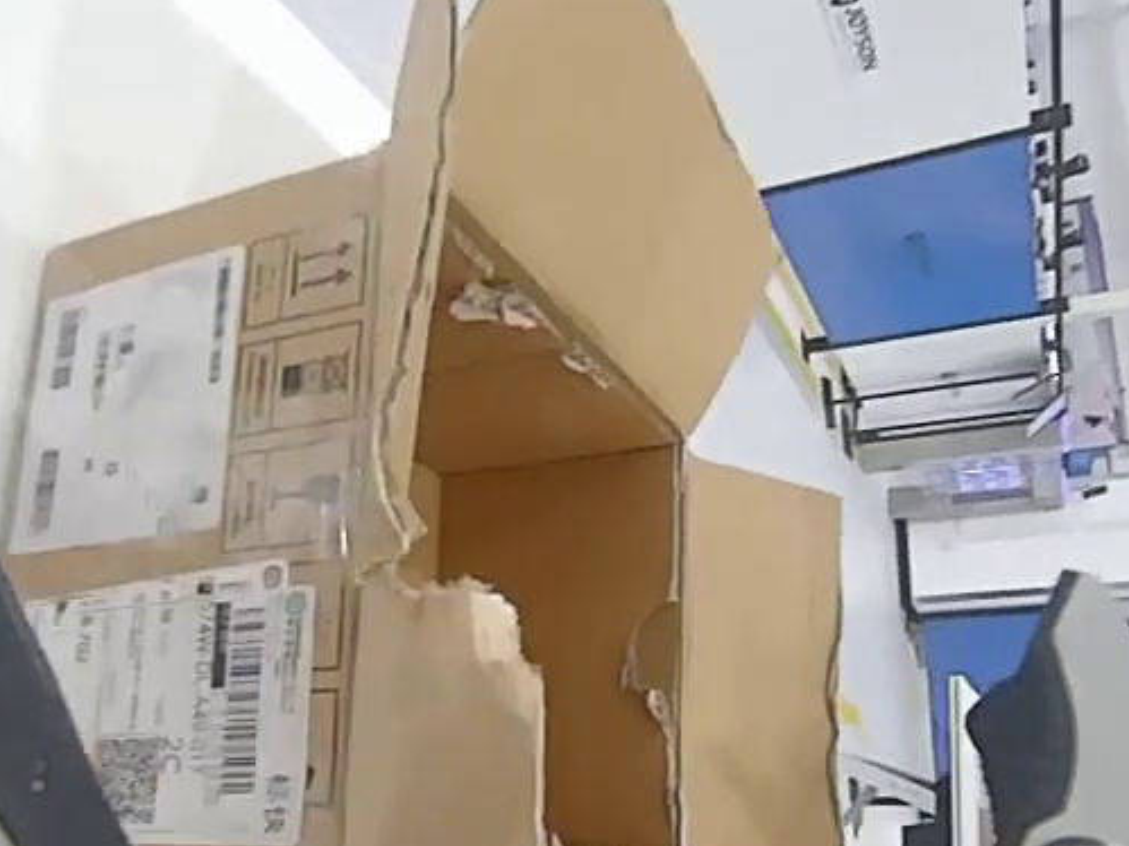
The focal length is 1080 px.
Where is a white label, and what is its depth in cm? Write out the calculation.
Pixel: (184, 682)
Edge pixels: (167, 579), (211, 845)
Size in the image = sqrt((211 - 167)^2 + (845 - 579)^2) = 270 px
Real size: about 8.4 cm
Distance = focal length * real size / size in the image = 1080 * 8.4 / 270 = 33.6 cm
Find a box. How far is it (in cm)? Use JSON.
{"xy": [292, 514], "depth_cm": 32.3}
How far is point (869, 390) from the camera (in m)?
5.71
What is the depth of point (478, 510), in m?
0.66
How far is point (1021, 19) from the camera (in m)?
2.88
